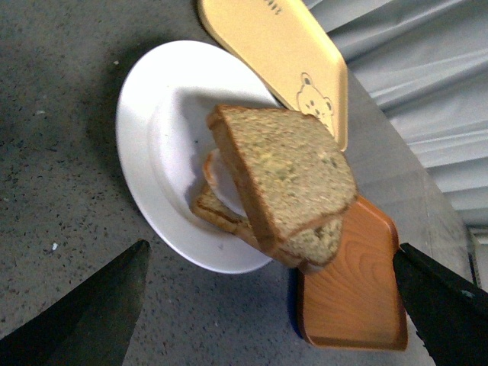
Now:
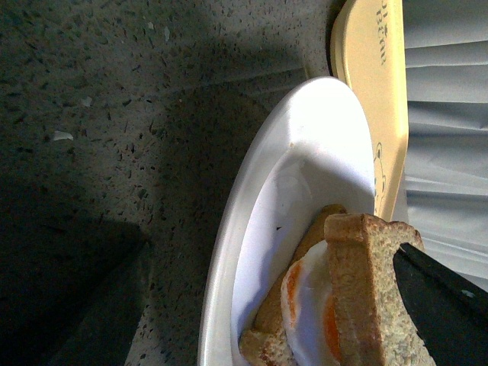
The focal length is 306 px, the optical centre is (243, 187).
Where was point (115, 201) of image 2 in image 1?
[74, 133]
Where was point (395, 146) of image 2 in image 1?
[333, 72]
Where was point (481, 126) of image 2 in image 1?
[397, 23]
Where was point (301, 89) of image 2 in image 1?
[145, 56]
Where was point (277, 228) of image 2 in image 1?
[196, 141]
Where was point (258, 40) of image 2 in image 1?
[133, 40]
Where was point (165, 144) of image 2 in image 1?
[92, 105]
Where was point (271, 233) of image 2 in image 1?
[191, 146]
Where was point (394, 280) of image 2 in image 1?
[264, 138]
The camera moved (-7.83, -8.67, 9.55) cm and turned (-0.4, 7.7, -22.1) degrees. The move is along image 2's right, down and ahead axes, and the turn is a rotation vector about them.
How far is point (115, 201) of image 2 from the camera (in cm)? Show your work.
Same point in image 1: (74, 133)
Lens distortion: small
Corrected for the turn = (74, 133) rotated by (0.4, -7.7, 22.1) degrees = (54, 53)
Parallax in y = 53 - 201 = -148 px
Pixels from centre = 53 - 187 = -134 px
Depth = (focal length * move down - pixels from centre * move ahead) / parallax = (306 * (-8.67) - (-134) * 9.55) / (-148) = (-2653.02 - (-1279.7)) / (-148) = -1373.32 / (-148) = 9.3 cm
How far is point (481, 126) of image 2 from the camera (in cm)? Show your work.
Same point in image 1: (397, 23)
Lens distortion: small
Corrected for the turn = (397, 23) rotated by (0.4, -7.7, 22.1) degrees = (396, 89)
Parallax in x = 396 - 481 = -85 px
Pixels from centre = 396 - 243 = 153 px
Depth = (focal length * move right - pixels from centre * move ahead) / parallax = (306 * (-7.83) - 153 * 9.55) / (-85) = (-2395.98 - 1461.15) / (-85) = -3857.13 / (-85) = 45.4 cm
